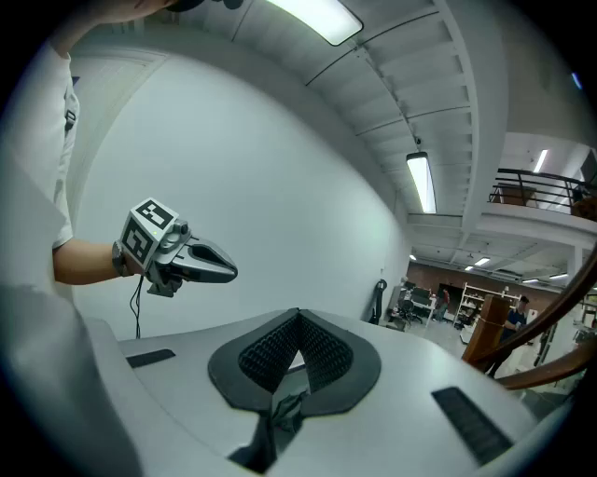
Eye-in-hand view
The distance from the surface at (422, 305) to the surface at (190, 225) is 20.9 ft.
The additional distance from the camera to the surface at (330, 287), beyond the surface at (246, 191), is 1.8 ft.
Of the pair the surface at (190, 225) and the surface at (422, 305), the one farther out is the surface at (422, 305).
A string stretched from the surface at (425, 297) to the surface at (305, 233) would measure 18.5 ft.
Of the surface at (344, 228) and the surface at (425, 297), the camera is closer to the surface at (344, 228).
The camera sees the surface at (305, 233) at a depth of 3.3 ft.
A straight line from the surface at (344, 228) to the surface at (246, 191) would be 3.0 ft long.
